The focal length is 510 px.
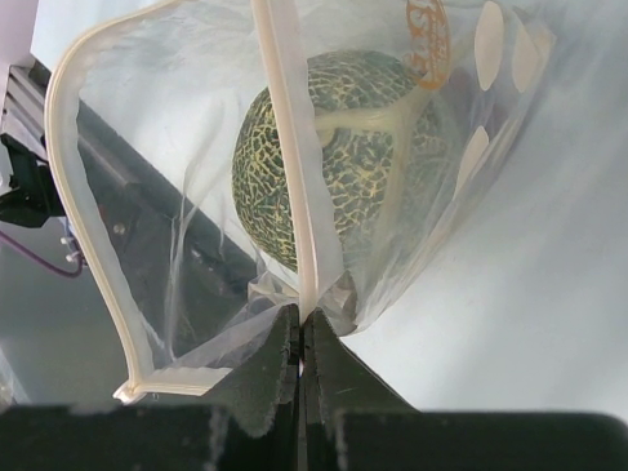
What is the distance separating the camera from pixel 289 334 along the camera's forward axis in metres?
0.116

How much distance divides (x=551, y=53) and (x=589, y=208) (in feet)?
0.315

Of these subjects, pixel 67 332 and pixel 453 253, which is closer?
pixel 453 253

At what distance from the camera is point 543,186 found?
1.027ft

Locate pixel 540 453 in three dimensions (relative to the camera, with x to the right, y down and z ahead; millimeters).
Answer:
(14, 14, 31)

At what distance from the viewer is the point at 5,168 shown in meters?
0.479

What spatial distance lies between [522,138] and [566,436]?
31.8 centimetres

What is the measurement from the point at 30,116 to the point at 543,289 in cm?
74.7

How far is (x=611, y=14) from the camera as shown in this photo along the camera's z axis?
287mm

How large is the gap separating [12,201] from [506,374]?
1.598 ft

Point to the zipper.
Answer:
(277, 100)

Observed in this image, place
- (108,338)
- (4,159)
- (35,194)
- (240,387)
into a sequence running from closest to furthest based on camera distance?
1. (240,387)
2. (4,159)
3. (35,194)
4. (108,338)

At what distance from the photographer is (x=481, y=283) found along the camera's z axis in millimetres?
339

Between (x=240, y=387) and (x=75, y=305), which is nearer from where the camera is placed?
(x=240, y=387)

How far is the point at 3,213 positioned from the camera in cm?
51.3

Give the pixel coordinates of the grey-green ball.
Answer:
(334,191)

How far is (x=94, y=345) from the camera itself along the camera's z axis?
665 millimetres

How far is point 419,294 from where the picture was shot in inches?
14.53

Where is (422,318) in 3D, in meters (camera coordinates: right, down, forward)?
(0.079, 0.060, 0.368)
